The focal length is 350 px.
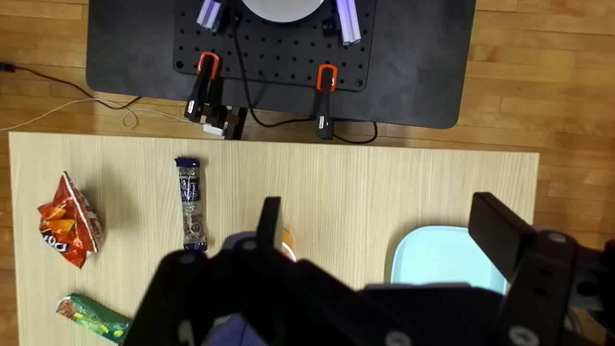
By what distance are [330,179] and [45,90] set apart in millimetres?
1322

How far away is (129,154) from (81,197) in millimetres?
103

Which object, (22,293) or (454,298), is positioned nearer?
(454,298)

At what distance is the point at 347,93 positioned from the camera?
552 millimetres

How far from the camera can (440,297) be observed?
0.089 m

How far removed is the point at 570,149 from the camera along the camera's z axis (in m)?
1.250

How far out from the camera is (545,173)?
1.266 meters

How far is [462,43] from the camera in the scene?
53.8 centimetres

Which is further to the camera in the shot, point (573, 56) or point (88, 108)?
point (88, 108)

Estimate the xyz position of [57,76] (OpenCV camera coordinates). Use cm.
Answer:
(-96.4, -35.3, 133.5)

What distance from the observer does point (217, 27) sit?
532 millimetres

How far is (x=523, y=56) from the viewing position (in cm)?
123.6

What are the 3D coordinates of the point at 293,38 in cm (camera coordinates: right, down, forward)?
(-2.7, -20.0, 53.8)

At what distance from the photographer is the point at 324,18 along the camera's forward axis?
1.746 ft

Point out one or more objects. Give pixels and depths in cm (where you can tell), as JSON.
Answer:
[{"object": "upright orange cup", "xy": [287, 238]}, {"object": "nut bar", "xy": [191, 202], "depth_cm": 59.0}, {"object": "cable", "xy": [246, 91]}, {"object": "light-blue plate", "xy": [432, 255], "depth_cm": 60.3}, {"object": "black robot stand", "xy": [413, 72], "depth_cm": 54.5}, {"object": "red chip bag", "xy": [69, 223], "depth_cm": 54.9}]

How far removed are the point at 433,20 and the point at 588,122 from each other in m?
1.055

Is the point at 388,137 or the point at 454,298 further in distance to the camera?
the point at 388,137

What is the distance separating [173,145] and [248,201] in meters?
0.162
